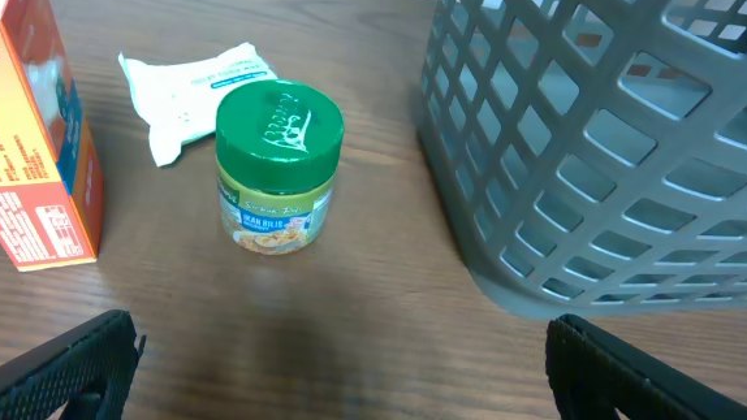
Query: Compute the distance between the fingertips and the orange box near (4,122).
Result: 155 mm
Query: How deep is the green-lidded jar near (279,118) relative to the fingertips, in the gripper's pointing direction?
Result: 137 mm
Query: Move the jaws to point at the white packet: how far each way?
Result: left: 112 mm, then up: 3 mm
Query: The green-lidded jar, left or right of the fingertips, and how much?
Result: left: 31 mm
Query: How far past the fingertips, in the pointing direction, is the white packet?
Result: 216 mm
